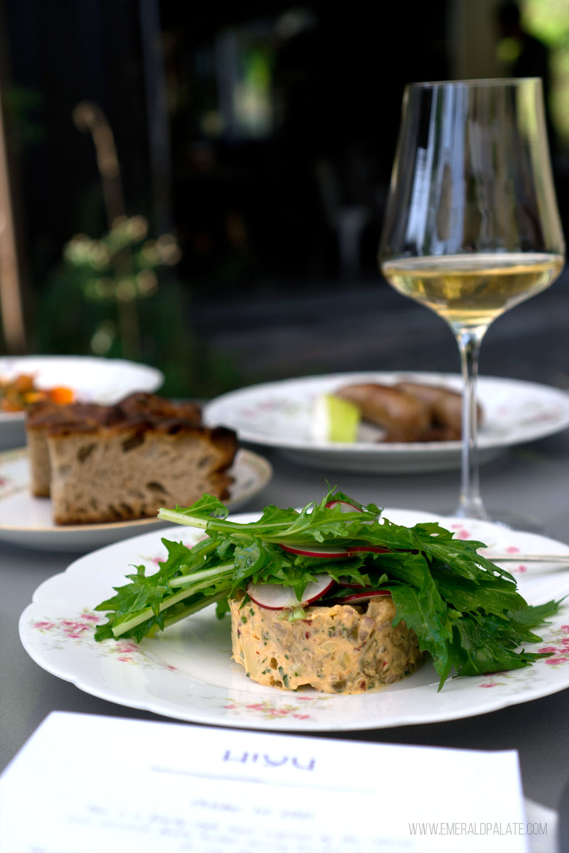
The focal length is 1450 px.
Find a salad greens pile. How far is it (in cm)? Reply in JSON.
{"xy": [409, 571], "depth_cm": 56.0}
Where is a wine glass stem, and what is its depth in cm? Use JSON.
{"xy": [470, 426], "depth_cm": 75.4}
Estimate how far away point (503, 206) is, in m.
0.727
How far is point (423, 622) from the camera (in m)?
0.547
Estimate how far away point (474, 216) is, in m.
0.726
